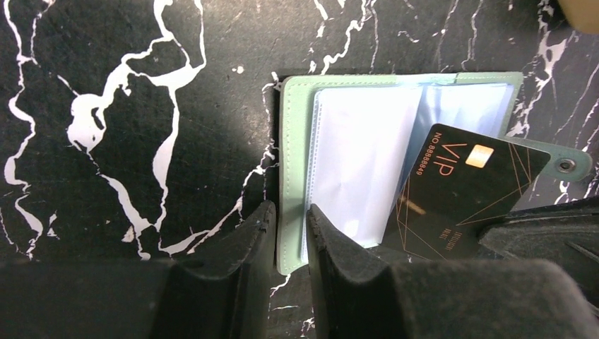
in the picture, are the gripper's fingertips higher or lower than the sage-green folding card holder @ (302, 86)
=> The gripper's fingertips are lower in the picture.
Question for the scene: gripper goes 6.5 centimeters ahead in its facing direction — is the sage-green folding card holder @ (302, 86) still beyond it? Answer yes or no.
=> No
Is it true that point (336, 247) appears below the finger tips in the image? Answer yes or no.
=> Yes.
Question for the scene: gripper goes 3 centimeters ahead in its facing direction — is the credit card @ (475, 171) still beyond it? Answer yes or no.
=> No
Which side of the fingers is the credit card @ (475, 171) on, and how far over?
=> It's 92 millimeters to the right.
